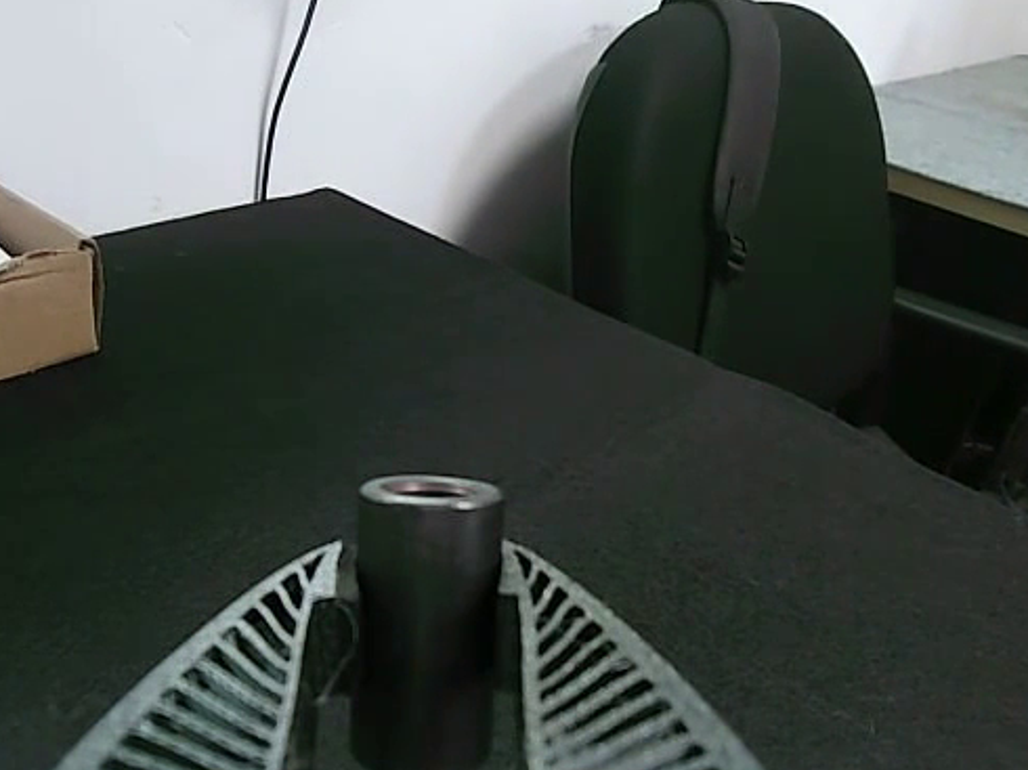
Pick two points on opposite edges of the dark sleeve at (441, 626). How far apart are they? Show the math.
Physical span ≈ 1.8 cm
Edge pixels: (361, 626), (494, 626)
Span in pixels = 494 - 361 = 133 px
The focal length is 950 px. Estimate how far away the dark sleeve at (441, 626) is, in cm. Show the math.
Depth = focal length * physical span / span in pixels = 950 * 1.8 / 133 = 12.9 cm
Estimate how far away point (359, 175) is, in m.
0.715
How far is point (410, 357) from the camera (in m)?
0.466
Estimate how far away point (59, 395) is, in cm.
39.8
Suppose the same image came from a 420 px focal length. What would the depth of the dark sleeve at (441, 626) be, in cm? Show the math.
Depth = focal length * physical span / span in pixels = 420 * 1.8 / 133 = 5.7 cm
